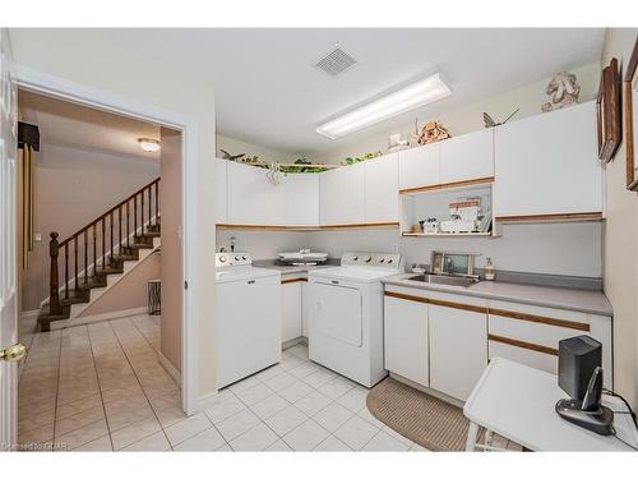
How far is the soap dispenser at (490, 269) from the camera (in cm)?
222.3
